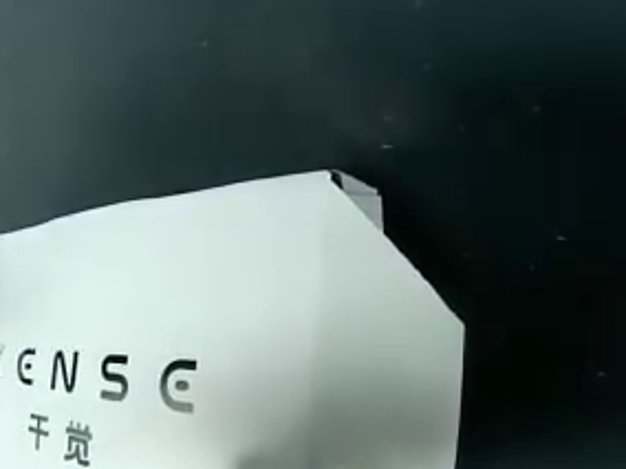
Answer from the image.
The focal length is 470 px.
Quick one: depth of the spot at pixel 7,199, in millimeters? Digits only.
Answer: 249
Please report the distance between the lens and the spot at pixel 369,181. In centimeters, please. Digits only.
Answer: 16.1
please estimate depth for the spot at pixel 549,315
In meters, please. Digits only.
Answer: 0.138
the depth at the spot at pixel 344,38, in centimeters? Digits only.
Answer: 15.9
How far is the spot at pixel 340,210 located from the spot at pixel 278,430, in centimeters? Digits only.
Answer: 6.3
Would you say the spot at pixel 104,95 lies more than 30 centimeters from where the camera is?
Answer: no
